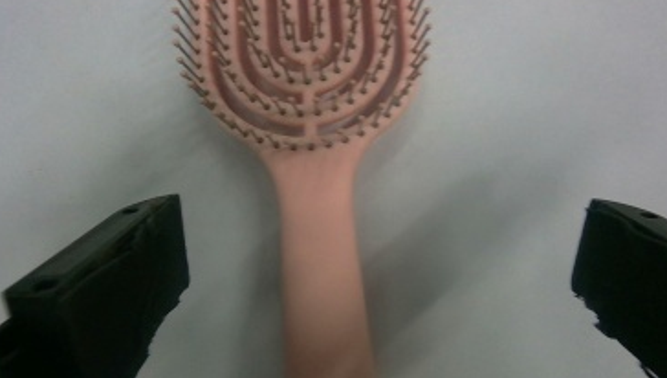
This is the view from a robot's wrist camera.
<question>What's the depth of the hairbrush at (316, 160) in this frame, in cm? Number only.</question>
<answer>11.1</answer>
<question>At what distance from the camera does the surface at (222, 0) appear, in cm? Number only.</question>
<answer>11.9</answer>
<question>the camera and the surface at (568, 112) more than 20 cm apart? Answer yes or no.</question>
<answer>no</answer>
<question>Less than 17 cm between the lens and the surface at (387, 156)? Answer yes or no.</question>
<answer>yes</answer>
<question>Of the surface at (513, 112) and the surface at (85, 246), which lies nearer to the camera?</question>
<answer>surface at (85, 246)</answer>
